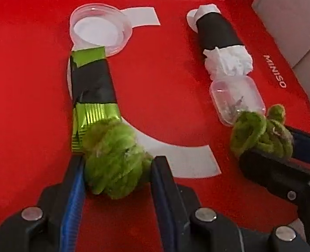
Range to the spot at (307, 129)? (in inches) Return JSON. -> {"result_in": 7.4}
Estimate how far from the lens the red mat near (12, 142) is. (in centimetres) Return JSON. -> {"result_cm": 11.8}
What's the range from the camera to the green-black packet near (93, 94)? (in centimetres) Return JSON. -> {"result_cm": 13.2}
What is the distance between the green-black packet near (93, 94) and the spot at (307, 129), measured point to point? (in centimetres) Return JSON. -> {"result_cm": 16.1}
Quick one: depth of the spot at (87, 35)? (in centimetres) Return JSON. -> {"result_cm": 16.0}
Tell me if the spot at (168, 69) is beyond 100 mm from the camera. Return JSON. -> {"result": true}
